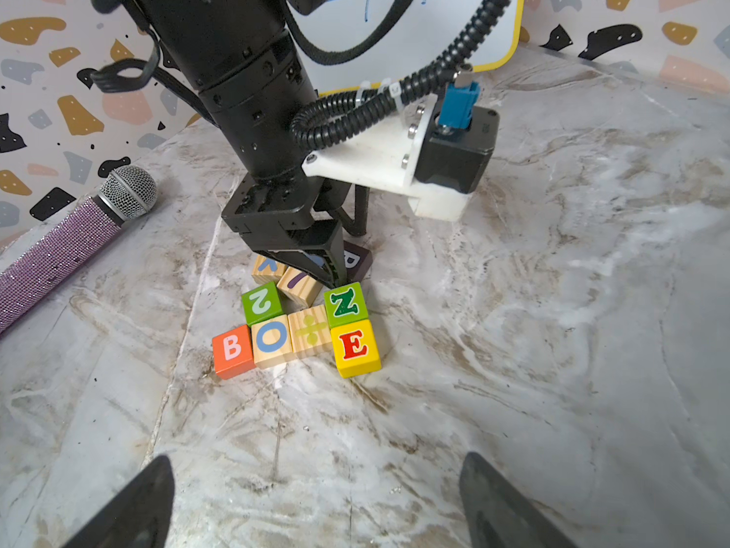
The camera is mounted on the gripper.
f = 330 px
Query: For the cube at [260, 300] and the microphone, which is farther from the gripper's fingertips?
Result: The microphone.
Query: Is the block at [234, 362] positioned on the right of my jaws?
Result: Nope.
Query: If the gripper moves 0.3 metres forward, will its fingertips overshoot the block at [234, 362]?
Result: Yep.
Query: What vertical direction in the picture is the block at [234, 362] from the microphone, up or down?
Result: Down.
